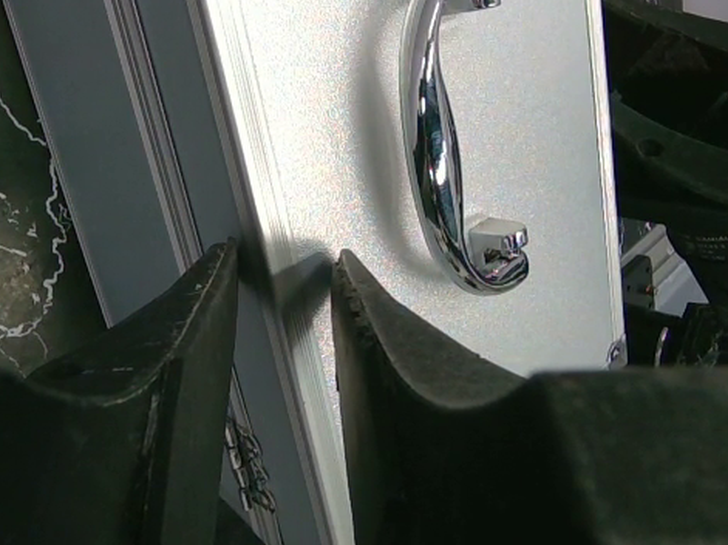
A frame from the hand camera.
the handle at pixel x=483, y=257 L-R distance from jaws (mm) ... right 57
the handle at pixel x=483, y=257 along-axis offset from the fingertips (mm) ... 14
